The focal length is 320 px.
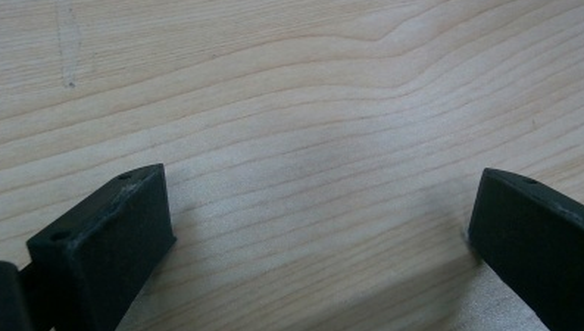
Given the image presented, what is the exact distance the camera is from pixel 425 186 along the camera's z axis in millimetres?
106

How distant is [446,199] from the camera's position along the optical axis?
4.12 inches

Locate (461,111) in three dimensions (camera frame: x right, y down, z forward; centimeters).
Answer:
(6.3, -2.0, 11.9)

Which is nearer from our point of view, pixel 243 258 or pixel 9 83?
pixel 243 258

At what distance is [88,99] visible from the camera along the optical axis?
11.8 cm

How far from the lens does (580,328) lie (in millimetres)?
61

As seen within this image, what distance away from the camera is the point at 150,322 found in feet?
0.286

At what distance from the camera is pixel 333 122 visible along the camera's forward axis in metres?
0.116

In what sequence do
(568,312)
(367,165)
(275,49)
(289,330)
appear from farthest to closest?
(275,49), (367,165), (289,330), (568,312)

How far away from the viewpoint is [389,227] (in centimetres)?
10.0

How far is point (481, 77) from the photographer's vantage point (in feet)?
0.414

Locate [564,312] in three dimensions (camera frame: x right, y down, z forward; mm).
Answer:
(55, 30, 64)

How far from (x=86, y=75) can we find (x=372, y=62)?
11.3cm

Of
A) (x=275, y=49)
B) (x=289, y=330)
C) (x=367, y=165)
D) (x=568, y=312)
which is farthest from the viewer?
(x=275, y=49)

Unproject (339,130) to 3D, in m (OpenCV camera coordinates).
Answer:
(0.017, -0.013, 0.115)

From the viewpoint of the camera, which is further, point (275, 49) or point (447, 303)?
point (275, 49)

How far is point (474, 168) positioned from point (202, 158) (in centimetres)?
9.3

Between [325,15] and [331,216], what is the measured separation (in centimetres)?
9.0

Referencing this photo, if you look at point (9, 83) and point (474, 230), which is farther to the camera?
point (9, 83)

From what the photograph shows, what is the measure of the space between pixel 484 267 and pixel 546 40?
0.104 metres

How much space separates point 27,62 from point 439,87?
16.2 cm

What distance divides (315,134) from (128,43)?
0.087 m

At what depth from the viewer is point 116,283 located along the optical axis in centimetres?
6.5
